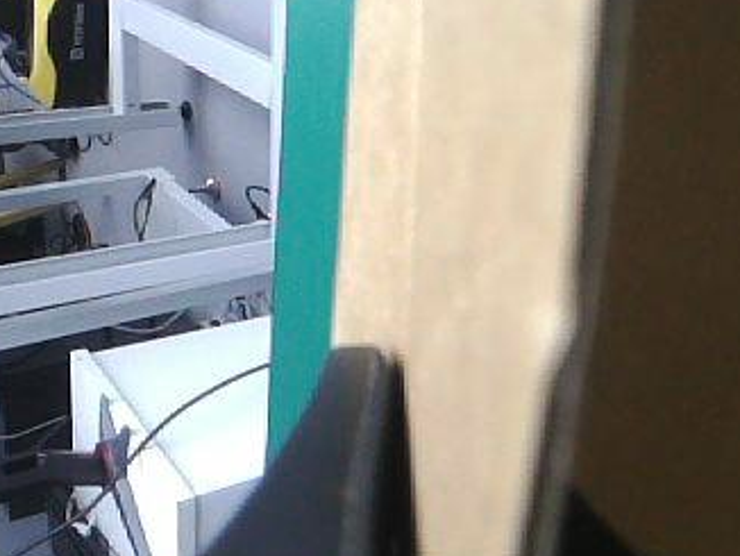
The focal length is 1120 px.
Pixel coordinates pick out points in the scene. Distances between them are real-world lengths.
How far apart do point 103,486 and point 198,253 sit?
0.445 metres

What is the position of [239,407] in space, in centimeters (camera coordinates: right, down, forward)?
(-17.6, 17.2, 156.3)

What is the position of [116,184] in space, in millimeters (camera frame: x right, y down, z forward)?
(-572, -212, 2552)

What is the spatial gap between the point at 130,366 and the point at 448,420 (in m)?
1.619

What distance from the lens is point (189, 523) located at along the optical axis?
1.405 meters

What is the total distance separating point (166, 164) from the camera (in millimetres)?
2624

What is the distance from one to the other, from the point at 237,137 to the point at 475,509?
7.267ft

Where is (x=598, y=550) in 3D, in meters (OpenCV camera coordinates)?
(0.016, 0.019, 0.081)

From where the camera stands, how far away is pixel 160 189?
8.165 ft

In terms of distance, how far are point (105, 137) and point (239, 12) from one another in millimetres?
784

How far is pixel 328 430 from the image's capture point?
0.098 meters

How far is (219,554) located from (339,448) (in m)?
0.017

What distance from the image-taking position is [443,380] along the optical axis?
0.305 ft

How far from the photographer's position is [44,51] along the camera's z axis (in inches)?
105.05

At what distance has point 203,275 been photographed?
6.167ft

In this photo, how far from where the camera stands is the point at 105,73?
275.4 cm

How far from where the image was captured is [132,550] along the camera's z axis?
1.545 metres
